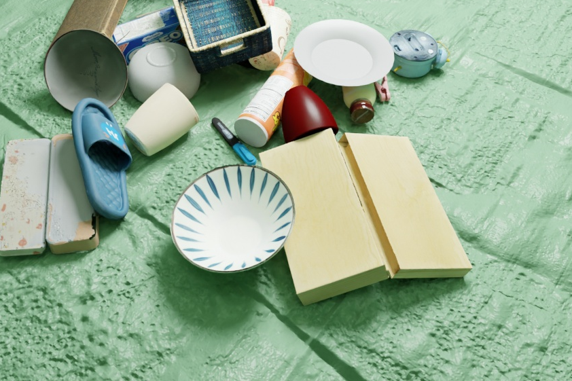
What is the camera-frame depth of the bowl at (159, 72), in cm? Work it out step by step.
Opposite edges: (127, 75), (200, 76)
Physical size across the view ≈ 13.1 cm
Apparent size = √((200 - 127)² + (76 - 75)²) = 73 px
Focal length ≈ 620 px
Distance = focal length × physical size / apparent size = 620 × 13.1 / 73 = 111.3 cm
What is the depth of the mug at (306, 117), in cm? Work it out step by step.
Opposite edges: (283, 132), (336, 122)
Physical size across the view ≈ 9.0 cm
Apparent size = √((336 - 283)² + (132 - 122)²) = 54 px
Distance = focal length × physical size / apparent size = 620 × 9.0 / 54 = 103.3 cm
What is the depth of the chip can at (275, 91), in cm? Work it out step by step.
Opposite edges: (300, 66), (243, 141)
Physical size across the view ≈ 16.3 cm
Apparent size = √((300 - 243)² + (141 - 66)²) = 94 px
Distance = focal length × physical size / apparent size = 620 × 16.3 / 94 = 107.5 cm
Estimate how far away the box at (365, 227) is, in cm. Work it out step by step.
Opposite edges: (329, 128), (369, 285)
Physical size across the view ≈ 23.8 cm
Apparent size = √((369 - 329)² + (285 - 128)²) = 162 px
Distance = focal length × physical size / apparent size = 620 × 23.8 / 162 = 91.1 cm
